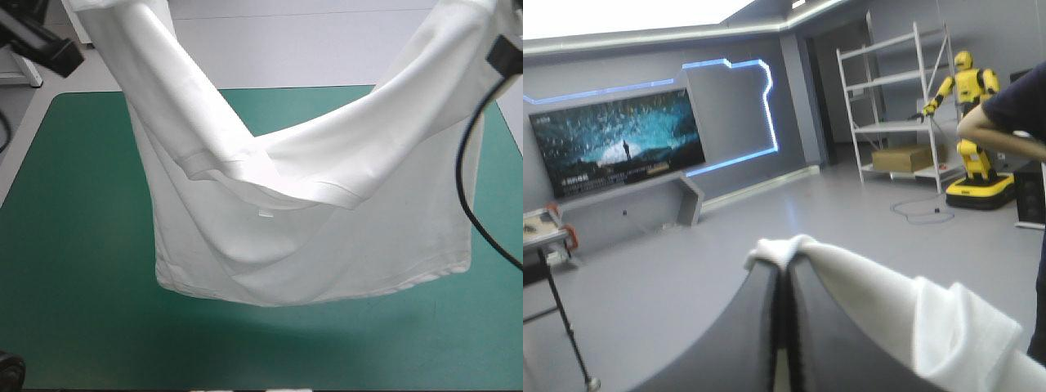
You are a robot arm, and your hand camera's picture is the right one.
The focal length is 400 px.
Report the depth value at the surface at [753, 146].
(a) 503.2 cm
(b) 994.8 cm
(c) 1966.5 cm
a
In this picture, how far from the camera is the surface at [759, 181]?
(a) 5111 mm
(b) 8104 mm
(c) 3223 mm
a
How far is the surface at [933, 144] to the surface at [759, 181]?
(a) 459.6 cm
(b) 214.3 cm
b
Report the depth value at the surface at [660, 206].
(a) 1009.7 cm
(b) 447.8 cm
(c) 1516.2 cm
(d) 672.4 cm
b
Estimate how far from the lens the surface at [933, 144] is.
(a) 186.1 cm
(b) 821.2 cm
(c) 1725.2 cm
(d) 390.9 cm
d
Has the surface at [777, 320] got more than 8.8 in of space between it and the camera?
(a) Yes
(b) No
b
